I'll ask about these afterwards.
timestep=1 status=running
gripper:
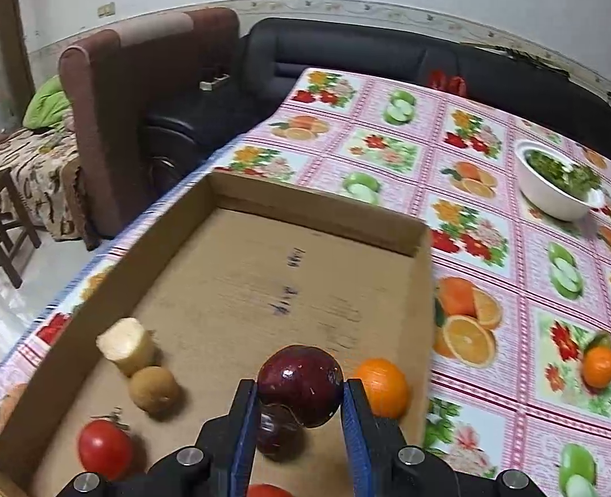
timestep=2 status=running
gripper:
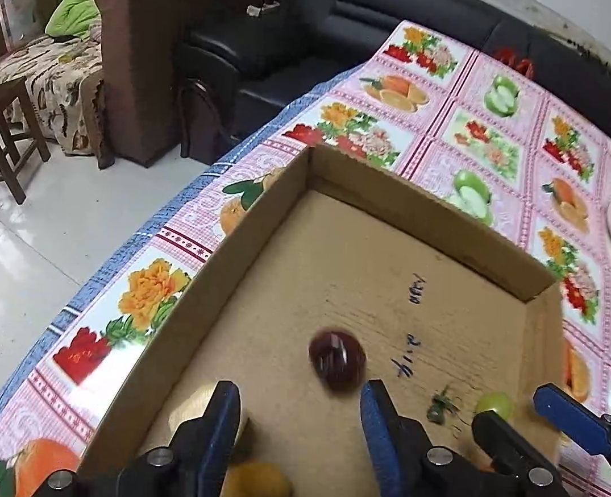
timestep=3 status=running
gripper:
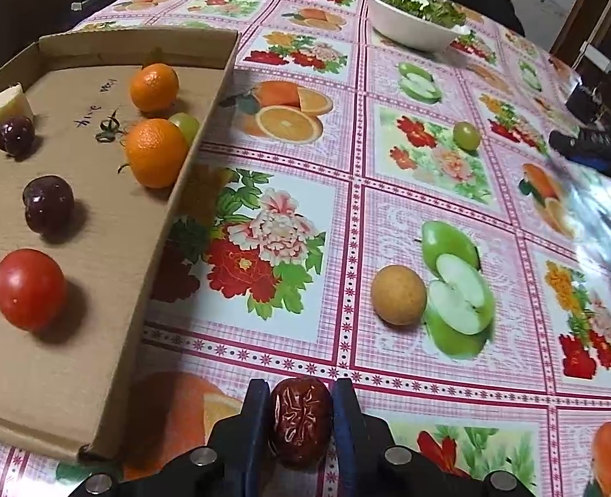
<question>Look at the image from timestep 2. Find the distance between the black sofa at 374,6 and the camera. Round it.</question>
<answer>It's about 46 in away.</answer>
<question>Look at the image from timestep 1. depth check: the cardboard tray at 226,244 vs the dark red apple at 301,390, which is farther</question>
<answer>It's the cardboard tray.</answer>
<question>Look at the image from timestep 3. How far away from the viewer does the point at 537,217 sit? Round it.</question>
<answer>Its depth is about 9 in.</answer>
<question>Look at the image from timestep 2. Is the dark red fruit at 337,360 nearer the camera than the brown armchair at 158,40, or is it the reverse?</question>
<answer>The dark red fruit, it seems.</answer>
